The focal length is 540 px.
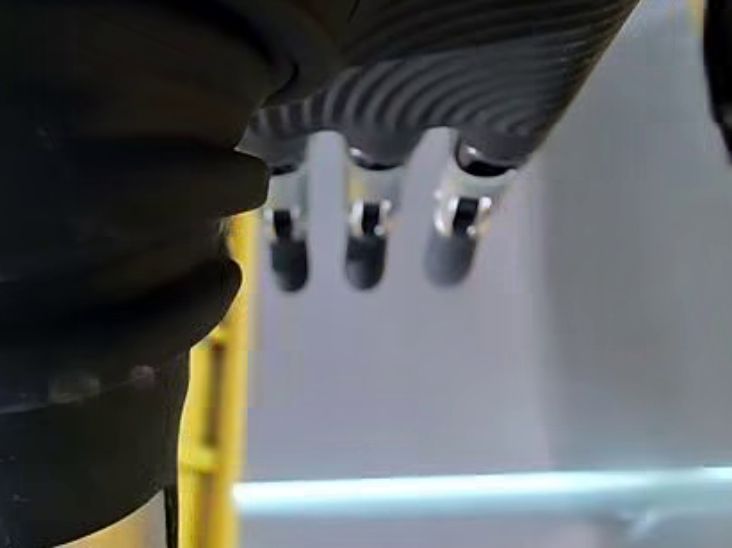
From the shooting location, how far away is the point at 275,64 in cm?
7.0

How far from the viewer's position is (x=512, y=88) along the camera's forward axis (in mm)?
106

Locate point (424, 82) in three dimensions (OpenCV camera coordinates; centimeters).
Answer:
(0.9, -3.2, 9.9)

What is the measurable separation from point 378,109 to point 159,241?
0.189ft

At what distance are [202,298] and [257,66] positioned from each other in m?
0.029

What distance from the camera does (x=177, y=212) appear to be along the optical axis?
0.197 feet

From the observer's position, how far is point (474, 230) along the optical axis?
17.8 cm

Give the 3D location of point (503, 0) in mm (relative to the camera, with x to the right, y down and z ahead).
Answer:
(18, -37, 83)

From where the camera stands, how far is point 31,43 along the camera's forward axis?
0.146ft

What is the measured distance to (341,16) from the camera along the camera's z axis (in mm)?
73

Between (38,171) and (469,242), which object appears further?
(469,242)

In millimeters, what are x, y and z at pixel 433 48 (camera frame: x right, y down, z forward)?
(10, -34, 90)

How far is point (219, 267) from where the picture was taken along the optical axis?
0.071 m

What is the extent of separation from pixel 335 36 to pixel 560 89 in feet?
0.167

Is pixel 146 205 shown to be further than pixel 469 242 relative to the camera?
No

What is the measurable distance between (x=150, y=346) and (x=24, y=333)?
0.58 inches

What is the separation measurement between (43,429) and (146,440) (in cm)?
1.3

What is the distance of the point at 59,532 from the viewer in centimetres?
6.7

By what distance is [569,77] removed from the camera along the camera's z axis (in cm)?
10.5

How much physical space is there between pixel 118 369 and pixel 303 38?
0.045 metres
